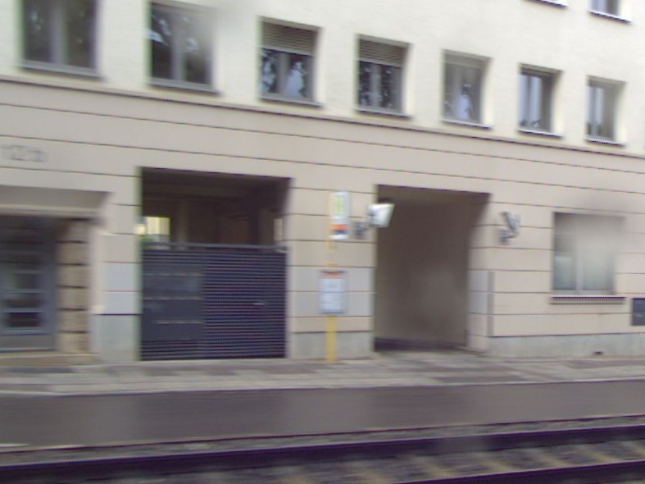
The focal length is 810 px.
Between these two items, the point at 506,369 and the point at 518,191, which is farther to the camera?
the point at 518,191

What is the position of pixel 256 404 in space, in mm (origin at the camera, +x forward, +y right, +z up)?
(10810, -849, -2070)

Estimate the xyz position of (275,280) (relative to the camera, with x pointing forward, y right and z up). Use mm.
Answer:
(16783, -909, -762)

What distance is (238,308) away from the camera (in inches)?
648

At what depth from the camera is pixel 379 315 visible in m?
24.9

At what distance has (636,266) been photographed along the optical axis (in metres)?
20.2

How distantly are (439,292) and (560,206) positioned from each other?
3963 millimetres

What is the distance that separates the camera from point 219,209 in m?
24.5

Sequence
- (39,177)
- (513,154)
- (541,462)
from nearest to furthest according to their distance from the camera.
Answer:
(541,462), (39,177), (513,154)

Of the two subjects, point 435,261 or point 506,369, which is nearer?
point 506,369

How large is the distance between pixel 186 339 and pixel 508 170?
8.17m

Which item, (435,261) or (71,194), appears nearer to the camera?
(71,194)

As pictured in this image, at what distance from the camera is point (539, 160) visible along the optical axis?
19.1 metres

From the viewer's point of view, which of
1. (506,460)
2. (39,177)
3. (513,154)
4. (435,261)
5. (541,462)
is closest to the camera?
(541,462)

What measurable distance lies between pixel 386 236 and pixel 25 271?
11.5 meters

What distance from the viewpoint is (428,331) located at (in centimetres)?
2209

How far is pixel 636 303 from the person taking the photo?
20196 millimetres

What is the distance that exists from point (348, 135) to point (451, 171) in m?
2.59

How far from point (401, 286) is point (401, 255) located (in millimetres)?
891

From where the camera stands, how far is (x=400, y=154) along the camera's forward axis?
57.8 ft

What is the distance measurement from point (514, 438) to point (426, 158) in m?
10.7

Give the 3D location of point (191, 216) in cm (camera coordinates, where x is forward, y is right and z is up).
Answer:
(2426, -367, 68)

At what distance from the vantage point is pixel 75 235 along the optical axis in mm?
15294
